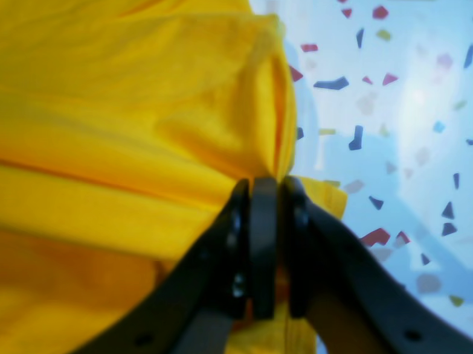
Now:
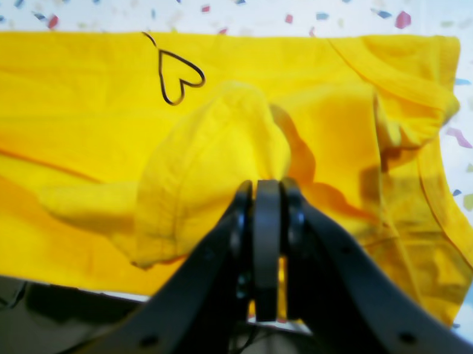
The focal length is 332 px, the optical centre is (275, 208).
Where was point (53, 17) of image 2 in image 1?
out of view
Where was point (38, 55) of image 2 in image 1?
out of view
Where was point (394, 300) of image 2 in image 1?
on the gripper
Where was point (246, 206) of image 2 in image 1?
on the gripper
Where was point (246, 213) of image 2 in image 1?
on the gripper
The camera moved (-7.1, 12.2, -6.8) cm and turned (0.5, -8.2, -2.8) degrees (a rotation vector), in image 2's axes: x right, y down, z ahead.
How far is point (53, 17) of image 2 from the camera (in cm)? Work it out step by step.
Same point in image 1: out of view, so can't triangulate
Depth ≈ 29.1 cm
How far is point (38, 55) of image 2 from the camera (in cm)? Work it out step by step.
Same point in image 1: out of view, so can't triangulate
Depth ≈ 28.5 cm
